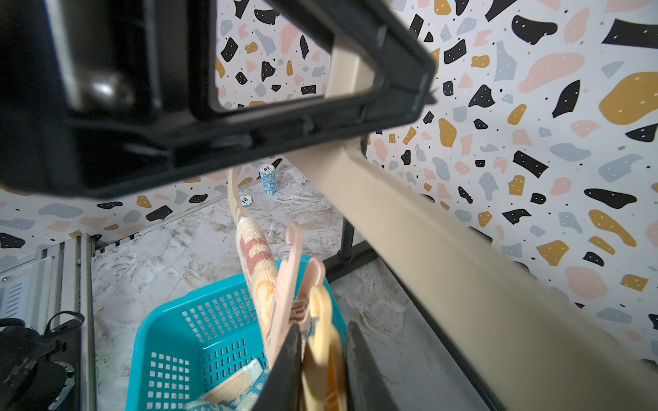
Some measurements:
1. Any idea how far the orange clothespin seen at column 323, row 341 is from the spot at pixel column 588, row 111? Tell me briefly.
Straight line: 49.9 cm.
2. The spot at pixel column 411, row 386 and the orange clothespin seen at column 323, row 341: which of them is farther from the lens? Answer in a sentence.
The farther one is the spot at pixel column 411, row 386.
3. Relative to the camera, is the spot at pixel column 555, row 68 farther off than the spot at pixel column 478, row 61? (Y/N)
N
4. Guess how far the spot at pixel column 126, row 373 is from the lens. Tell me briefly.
36.6 cm, roughly.
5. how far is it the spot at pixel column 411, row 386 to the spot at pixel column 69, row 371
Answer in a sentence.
It comes to 52.5 cm.
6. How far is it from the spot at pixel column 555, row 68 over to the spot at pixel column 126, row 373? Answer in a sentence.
I'd say 79.8 cm.
